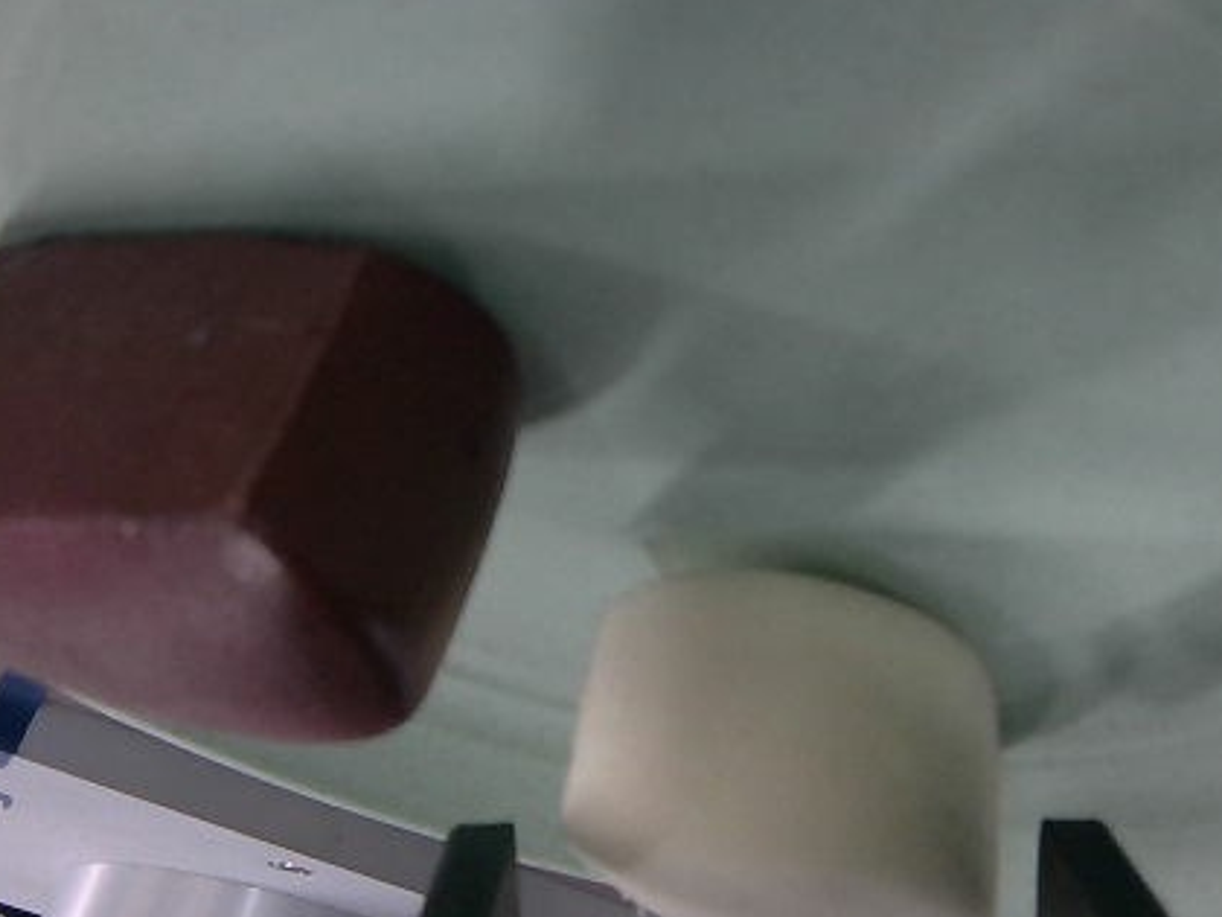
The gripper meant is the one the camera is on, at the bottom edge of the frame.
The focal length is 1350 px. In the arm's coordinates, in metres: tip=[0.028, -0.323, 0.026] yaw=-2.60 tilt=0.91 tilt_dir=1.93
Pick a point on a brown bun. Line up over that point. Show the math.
Brown bun: at (199, 475)
Where the gripper would land: (772, 892)
Gap right in the picture ≈ -0.049 m
Gap up in the picture ≈ 0.079 m
Picture right, in the arm's axes = (cos(yaw), sin(yaw)) = (cos(-2.60), sin(-2.60)) = (-0.857, -0.516)
Picture up, in the arm's axes = (-sin(yaw), cos(yaw)) = (0.516, -0.857)
Move = gap right * picture right + gap up * picture up = -0.049 * (-0.857, -0.516) + 0.079 * (0.516, -0.857) = (0.083, -0.042) m
Goal = tip + move = (0.028, -0.323) + (0.083, -0.042) = (0.111, -0.365) m
Distance to move = sqrt(0.083^2 + (-0.042)^2) = 0.093 m
Lined up already (within 0.02 m)? 0.093 >= 0.02, so no
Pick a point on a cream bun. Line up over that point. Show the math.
Cream bun: at (792, 769)
Where the gripper would land: (772, 892)
Gap right in the picture ≈ 0.000 m
Gap up in the picture ≈ 0.028 m
Picture right, in the arm's axes = (cos(yaw), sin(yaw)) = (cos(-2.60), sin(-2.60)) = (-0.857, -0.516)
Picture up, in the arm's axes = (-sin(yaw), cos(yaw)) = (0.516, -0.857)
Move = gap right * picture right + gap up * picture up = 0.000 * (-0.857, -0.516) + 0.028 * (0.516, -0.857) = (0.014, -0.024) m
Goal = tip + move = (0.028, -0.323) + (0.014, -0.024) = (0.042, -0.347) m
Distance to move = sqrt(0.014^2 + (-0.024)^2) = 0.028 m
Lined up already (within 0.02 m)? 0.028 >= 0.02, so no
